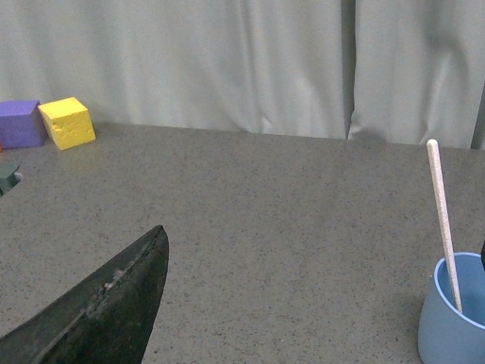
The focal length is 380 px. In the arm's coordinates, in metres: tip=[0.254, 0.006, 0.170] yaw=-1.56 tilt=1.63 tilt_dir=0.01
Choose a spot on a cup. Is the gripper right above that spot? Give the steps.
Cup: pixel (459, 331)
Spot straight below the gripper: below the picture
Gap right in the picture ≈ 0.126 m
Gap up in the picture ≈ 0.117 m
Picture right, in the arm's axes = (cos(yaw), sin(yaw)) = (cos(-1.56), sin(-1.56)) = (0.011, -1.000)
Picture up, in the arm's axes = (-sin(yaw), cos(yaw)) = (1.000, 0.011)
Move = gap right × picture right + gap up × picture up = 0.126 × (0.011, -1.000) + 0.117 × (1.000, 0.011) = (0.118, -0.125) m
Goal = tip + move = (0.254, 0.006) + (0.118, -0.125) = (0.372, -0.119) m
Distance to move = √(0.118² + (-0.125)²) = 0.172 m
Lined up (within 0.02 m)? 0.172 ≥ 0.02, so no
